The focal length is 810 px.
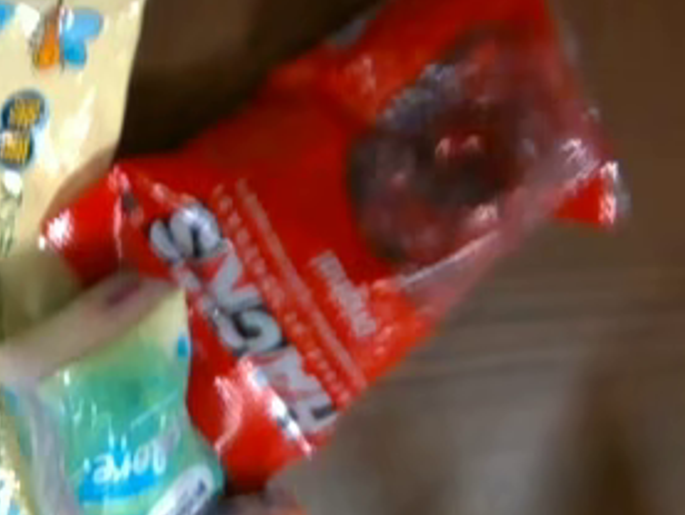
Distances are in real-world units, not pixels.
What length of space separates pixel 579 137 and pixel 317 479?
0.138 m

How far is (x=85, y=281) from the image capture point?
0.215m

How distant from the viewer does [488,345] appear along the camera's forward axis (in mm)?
305

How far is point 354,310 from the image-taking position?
229 millimetres

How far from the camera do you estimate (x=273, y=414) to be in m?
0.246

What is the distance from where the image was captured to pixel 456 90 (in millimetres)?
239

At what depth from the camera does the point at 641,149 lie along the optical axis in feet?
1.083

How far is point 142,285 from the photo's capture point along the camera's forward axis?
0.208m

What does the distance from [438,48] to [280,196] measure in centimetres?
6.2

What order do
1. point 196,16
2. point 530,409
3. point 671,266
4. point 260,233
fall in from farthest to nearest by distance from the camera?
point 671,266
point 530,409
point 196,16
point 260,233

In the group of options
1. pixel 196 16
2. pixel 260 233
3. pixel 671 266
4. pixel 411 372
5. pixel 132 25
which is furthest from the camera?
pixel 671 266

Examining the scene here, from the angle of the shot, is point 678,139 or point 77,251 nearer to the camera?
point 77,251

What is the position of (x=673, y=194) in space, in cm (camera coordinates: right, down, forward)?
(12.8, -2.4, 34.1)

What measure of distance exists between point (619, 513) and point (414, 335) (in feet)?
0.537

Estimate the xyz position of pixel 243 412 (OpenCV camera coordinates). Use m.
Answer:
(-0.031, 0.048, 0.244)

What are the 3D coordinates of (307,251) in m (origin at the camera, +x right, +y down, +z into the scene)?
(-0.010, -0.001, 0.220)

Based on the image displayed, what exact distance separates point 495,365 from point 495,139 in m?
0.097

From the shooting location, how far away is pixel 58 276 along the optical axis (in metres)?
0.208

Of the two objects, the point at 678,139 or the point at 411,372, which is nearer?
the point at 411,372

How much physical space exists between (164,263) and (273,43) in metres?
0.080

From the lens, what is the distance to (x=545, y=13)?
23.8 cm

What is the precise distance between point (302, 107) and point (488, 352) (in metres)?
0.125

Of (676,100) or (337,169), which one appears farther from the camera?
(676,100)
